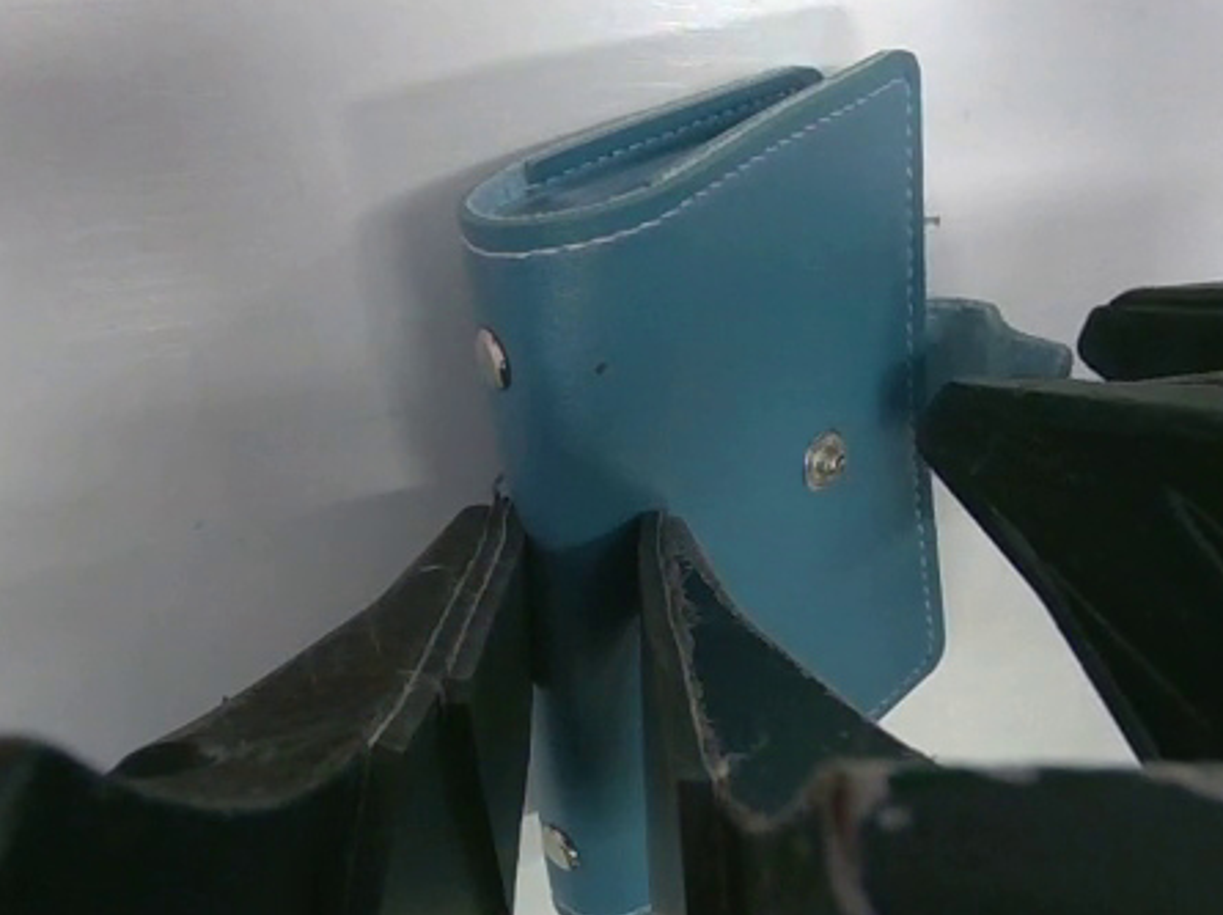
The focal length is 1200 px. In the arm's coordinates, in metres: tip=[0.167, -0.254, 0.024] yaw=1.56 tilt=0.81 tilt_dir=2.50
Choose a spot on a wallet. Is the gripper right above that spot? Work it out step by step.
Wallet: pixel (721, 344)
Going straight down, the gripper lands at: (520, 493)
Error right in the picture ~ 0.013 m
Error up in the picture ~ 0.025 m
Picture right, in the arm's axes = (cos(yaw), sin(yaw)) = (cos(1.56), sin(1.56)) = (0.011, 1.000)
Picture up, in the arm's axes = (-sin(yaw), cos(yaw)) = (-1.000, 0.011)
Move = error right * picture right + error up * picture up = 0.013 * (0.011, 1.000) + 0.025 * (-1.000, 0.011) = (-0.025, 0.013) m
New position = tip + move = (0.167, -0.254) + (-0.025, 0.013) = (0.142, -0.241) m
Distance to move = sqrt((-0.025)**2 + 0.013**2) = 0.028 m
Lined up (within 0.02 m)? 0.028 >= 0.02, so no
